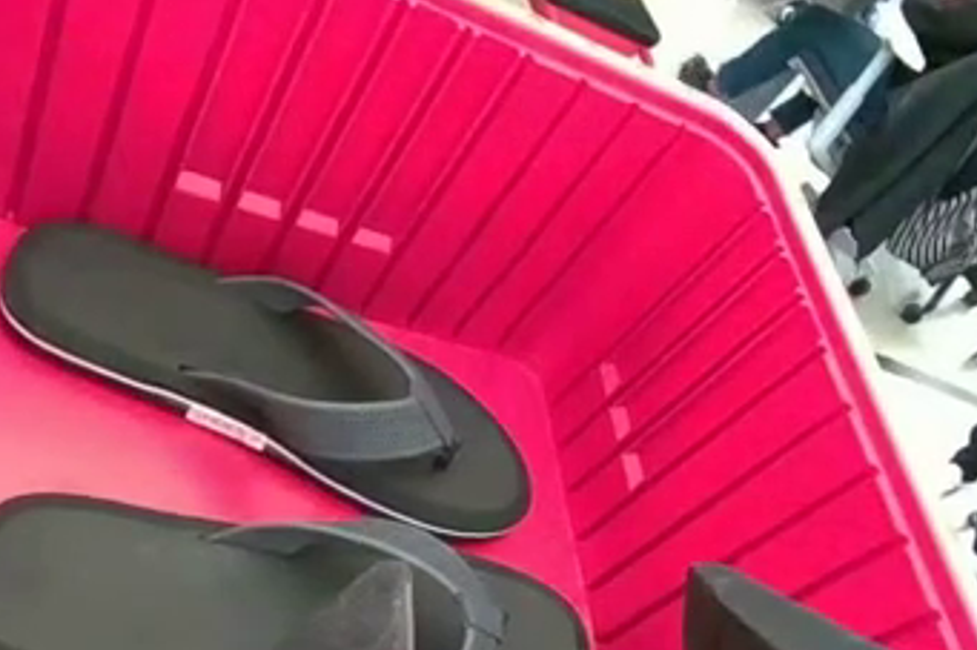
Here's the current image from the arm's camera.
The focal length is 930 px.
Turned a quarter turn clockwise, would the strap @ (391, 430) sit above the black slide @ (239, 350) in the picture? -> No.
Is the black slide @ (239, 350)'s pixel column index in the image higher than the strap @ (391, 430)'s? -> No.
